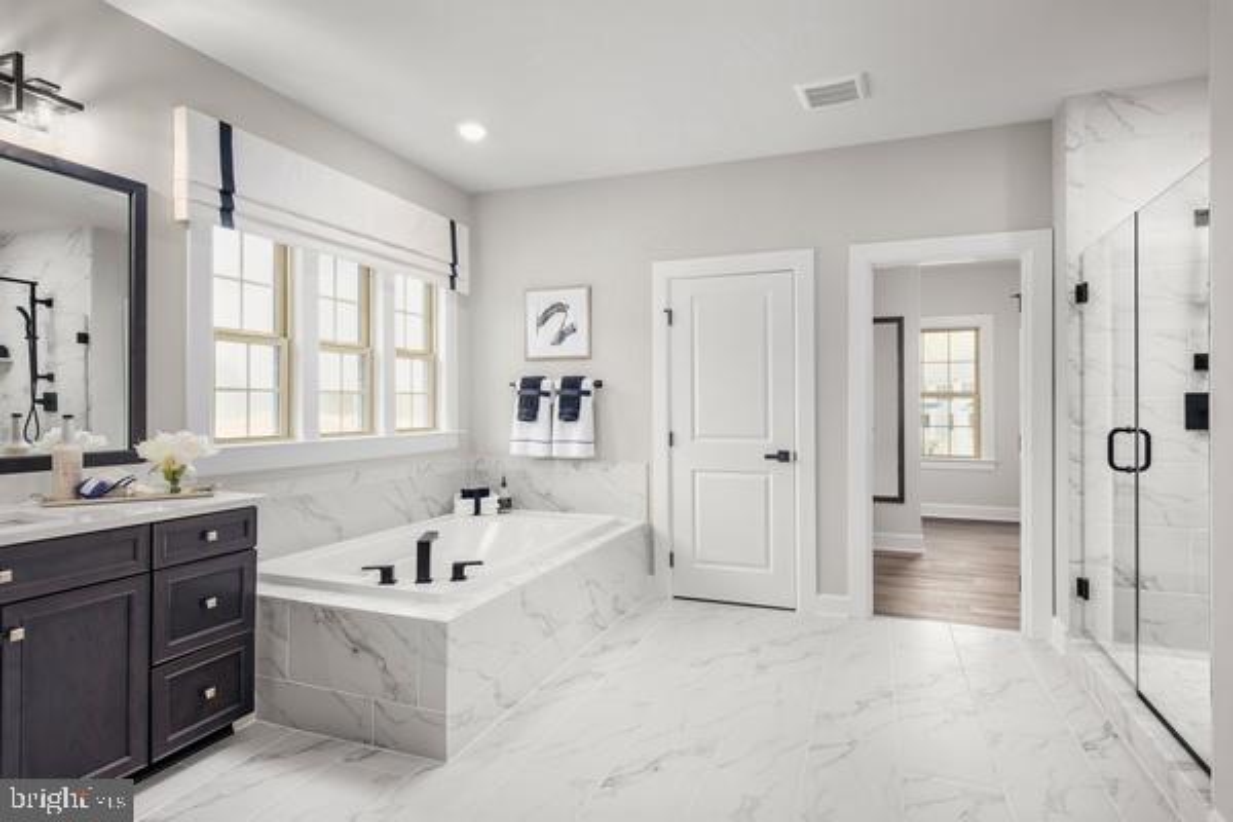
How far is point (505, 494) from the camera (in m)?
4.430
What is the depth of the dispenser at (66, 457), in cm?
220.9
